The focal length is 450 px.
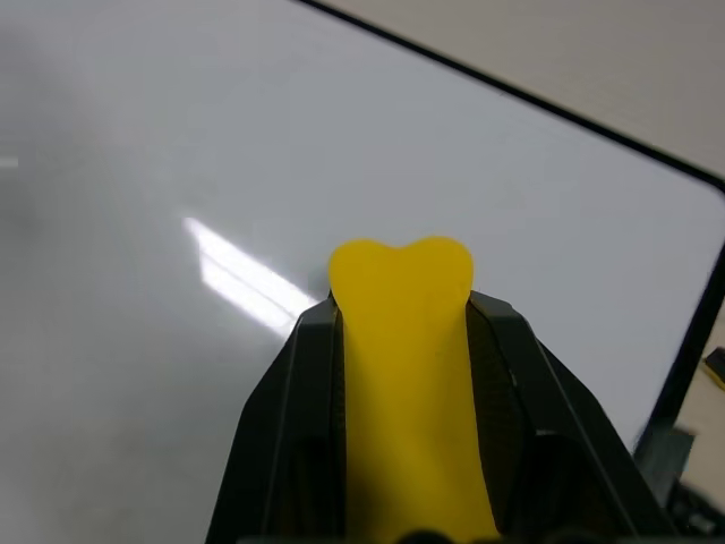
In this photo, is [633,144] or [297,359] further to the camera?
[633,144]

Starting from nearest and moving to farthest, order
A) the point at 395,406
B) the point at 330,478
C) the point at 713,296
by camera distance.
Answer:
the point at 330,478
the point at 395,406
the point at 713,296

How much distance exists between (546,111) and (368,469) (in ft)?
0.422

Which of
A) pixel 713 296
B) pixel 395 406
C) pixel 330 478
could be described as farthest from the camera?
pixel 713 296

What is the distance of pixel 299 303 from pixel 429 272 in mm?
41

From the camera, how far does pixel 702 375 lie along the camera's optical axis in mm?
114

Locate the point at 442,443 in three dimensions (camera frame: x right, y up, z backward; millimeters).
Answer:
(16, -33, -85)

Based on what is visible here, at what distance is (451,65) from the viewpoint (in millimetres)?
155

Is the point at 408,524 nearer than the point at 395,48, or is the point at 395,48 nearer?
the point at 408,524

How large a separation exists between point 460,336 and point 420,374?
12mm

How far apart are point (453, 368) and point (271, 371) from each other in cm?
3.8

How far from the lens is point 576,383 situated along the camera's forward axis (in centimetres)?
6.8

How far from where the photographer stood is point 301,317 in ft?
0.291

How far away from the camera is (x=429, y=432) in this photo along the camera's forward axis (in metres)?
0.086

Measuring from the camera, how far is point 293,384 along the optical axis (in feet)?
0.222

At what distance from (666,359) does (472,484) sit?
71 millimetres

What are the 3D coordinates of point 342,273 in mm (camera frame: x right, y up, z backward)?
(-3, 0, -97)

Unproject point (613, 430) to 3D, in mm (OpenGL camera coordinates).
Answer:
(36, -22, -62)

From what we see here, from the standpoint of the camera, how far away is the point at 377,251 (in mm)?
99

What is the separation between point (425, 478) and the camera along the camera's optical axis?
3.22 inches

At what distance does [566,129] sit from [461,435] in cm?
11.1

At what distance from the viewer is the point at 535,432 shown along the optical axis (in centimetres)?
6.1
